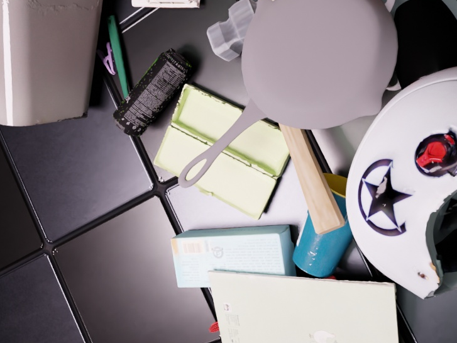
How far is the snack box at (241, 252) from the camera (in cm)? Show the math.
Edge pixels: (173, 261), (293, 250)
Real size parallel to the image plane ≈ 17.3 cm
Size in the image = √((293 - 173)² + (261 - 250)²) = 121 px
Focal length ≈ 580 px
Depth = focal length · real size / size in the image = 580 · 17.3 / 121 = 82.9 cm
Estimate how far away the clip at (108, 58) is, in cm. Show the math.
Edge pixels: (107, 41), (114, 75)
Real size parallel to the image plane ≈ 5.4 cm
Size in the image = √((114 - 107)² + (75 - 41)²) = 35 px
Depth = focal length · real size / size in the image = 580 · 5.4 / 35 = 89.5 cm
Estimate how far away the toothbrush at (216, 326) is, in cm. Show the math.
Edge pixels: (209, 330), (333, 275)
Real size parallel to the image plane ≈ 19.4 cm
Size in the image = √((333 - 209)² + (330 - 275)²) = 136 px
Depth = focal length · real size / size in the image = 580 · 19.4 / 136 = 82.7 cm
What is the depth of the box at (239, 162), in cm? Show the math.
Edge pixels: (170, 120), (280, 176)
Real size parallel to the image plane ≈ 17.8 cm
Size in the image = √((280 - 170)² + (176 - 120)²) = 123 px
Depth = focal length · real size / size in the image = 580 · 17.8 / 123 = 83.9 cm
